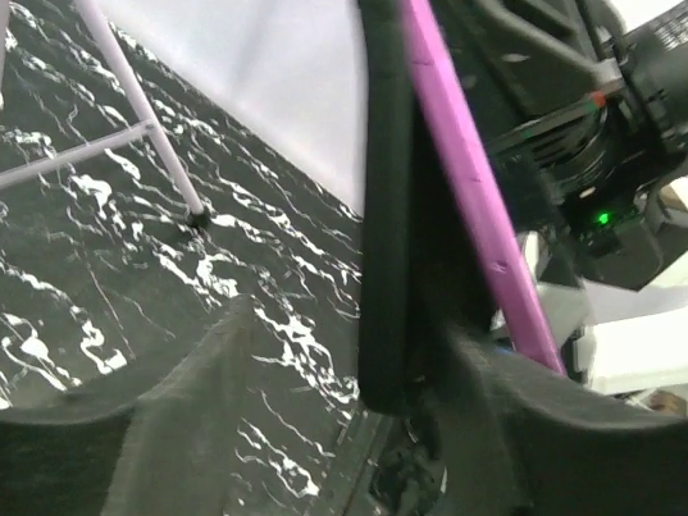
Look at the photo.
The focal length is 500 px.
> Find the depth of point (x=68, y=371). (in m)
Estimated at 0.387 meters.
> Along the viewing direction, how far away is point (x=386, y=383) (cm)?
Approximately 10.8 centimeters.
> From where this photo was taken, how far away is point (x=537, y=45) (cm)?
Estimated at 13.5 centimeters.
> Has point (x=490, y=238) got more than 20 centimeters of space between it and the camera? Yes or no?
No
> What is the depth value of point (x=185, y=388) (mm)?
Maybe 85 millimeters.
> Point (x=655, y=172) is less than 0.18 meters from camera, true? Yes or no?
No
